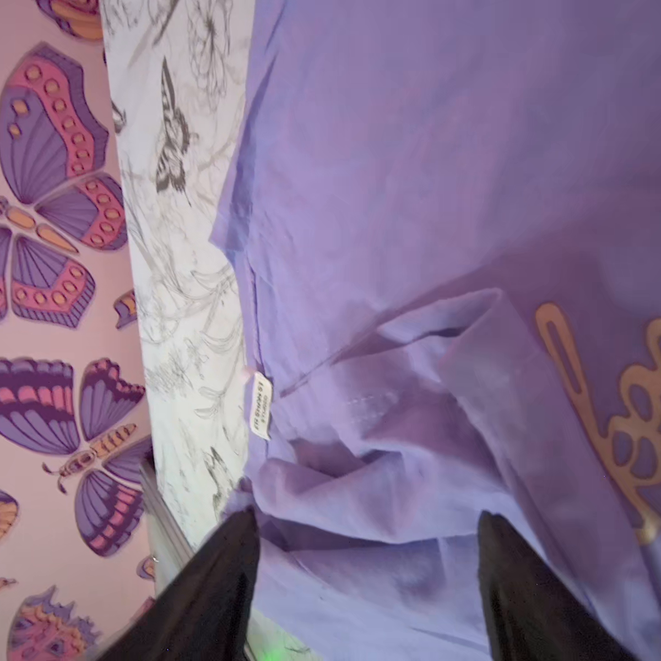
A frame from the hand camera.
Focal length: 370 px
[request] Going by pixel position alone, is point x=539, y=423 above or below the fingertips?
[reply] Above
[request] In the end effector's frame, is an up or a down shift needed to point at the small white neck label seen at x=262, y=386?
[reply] down
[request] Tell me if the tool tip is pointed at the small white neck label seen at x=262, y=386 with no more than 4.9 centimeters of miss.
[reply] No
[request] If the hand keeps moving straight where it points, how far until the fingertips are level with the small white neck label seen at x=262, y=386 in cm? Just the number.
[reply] 12.6
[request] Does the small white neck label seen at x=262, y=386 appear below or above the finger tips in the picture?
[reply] Above
